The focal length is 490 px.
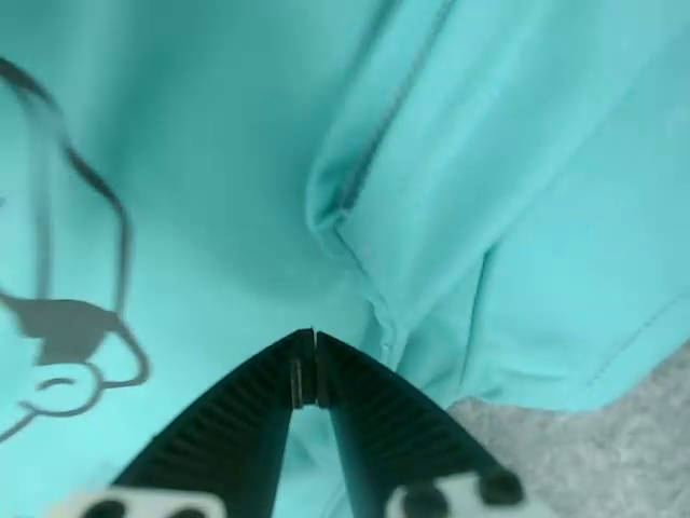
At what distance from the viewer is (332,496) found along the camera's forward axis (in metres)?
0.168

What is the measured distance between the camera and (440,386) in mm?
160

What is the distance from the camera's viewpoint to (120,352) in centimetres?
15.1

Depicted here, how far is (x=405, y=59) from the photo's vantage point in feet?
0.377

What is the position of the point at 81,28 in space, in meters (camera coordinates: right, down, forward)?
(-0.058, -0.052, 0.108)

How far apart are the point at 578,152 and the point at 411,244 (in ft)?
0.168

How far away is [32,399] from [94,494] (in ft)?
0.353

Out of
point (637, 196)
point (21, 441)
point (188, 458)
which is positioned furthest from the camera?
point (21, 441)

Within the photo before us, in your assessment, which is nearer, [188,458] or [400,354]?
[188,458]

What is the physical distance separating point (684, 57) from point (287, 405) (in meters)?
0.128

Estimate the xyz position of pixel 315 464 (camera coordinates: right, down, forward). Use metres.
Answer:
(-0.009, 0.067, 0.161)

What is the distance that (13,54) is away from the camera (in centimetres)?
11.1

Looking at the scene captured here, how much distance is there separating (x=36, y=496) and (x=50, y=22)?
0.163 m

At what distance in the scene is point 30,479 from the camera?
0.572 feet

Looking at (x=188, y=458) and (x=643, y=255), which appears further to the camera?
(x=643, y=255)

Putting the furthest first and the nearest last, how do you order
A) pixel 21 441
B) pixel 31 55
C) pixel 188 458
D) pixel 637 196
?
1. pixel 21 441
2. pixel 637 196
3. pixel 31 55
4. pixel 188 458

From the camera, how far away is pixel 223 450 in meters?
0.089

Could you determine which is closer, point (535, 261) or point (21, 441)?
point (535, 261)

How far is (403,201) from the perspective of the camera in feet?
0.398

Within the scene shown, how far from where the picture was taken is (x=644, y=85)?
122 mm

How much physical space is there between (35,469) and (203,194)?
0.124m

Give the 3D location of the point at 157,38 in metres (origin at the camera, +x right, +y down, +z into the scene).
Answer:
(-0.043, -0.052, 0.113)

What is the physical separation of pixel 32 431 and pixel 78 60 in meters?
0.125
